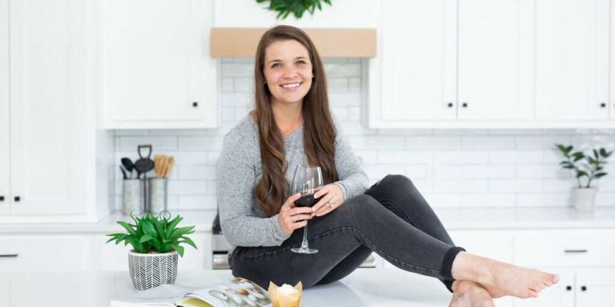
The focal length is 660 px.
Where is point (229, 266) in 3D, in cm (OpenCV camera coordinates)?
(-29, 42, 244)

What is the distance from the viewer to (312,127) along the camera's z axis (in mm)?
2564

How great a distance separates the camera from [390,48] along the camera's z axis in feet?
12.1

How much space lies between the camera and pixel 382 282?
7.56 feet

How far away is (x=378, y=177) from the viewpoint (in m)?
4.11

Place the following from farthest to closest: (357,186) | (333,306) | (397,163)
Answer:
(397,163) > (357,186) > (333,306)

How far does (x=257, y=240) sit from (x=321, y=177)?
36 centimetres

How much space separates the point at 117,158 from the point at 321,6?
60.2 inches

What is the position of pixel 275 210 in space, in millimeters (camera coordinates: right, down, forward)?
(-113, 203, 2373)

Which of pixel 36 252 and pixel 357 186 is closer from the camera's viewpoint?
pixel 357 186

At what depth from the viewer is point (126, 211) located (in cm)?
377

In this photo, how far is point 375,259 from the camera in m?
3.51

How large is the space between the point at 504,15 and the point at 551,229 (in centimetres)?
121

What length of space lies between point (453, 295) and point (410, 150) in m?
2.17

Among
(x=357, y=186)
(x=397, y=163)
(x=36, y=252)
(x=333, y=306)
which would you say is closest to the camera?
(x=333, y=306)

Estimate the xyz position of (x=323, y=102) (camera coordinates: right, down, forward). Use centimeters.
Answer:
(6, -20, 260)

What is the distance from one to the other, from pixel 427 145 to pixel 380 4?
0.97 meters

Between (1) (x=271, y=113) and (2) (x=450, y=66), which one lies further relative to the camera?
(2) (x=450, y=66)

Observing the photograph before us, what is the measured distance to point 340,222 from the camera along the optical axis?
2125 millimetres

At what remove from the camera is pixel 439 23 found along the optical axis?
3.70 m

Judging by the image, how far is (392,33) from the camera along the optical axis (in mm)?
3688

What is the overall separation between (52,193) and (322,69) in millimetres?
1710
